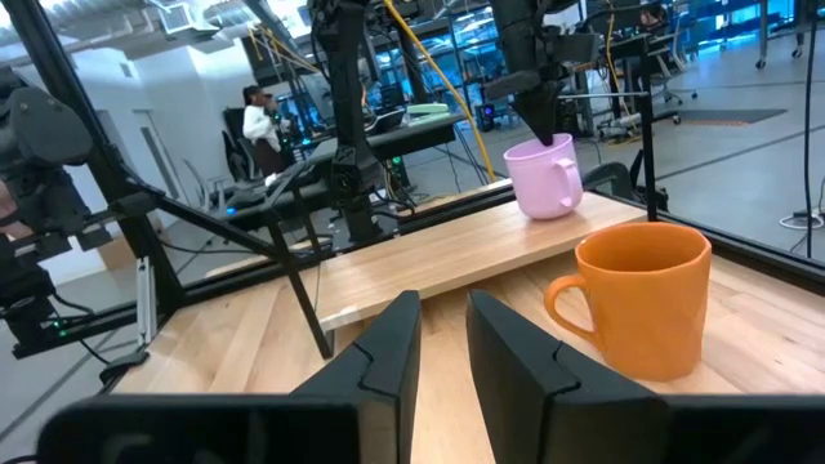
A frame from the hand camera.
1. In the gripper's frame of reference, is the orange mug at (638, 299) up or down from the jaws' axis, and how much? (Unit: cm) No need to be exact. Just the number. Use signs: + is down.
9
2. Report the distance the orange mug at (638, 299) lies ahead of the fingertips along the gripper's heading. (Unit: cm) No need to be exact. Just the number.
15
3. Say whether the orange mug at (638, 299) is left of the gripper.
no
